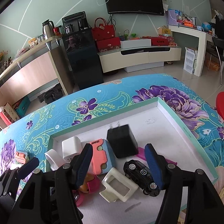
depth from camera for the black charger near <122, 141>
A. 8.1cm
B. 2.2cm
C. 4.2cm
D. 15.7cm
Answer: D.
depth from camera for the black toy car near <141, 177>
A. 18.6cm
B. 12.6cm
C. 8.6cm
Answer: B.
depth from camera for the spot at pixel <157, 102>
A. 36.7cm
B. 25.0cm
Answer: B.
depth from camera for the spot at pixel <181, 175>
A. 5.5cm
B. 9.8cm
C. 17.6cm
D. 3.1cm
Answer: A.
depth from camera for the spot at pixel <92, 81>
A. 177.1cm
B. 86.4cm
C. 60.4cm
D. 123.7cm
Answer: D.
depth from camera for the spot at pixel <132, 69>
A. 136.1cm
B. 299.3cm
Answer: A.
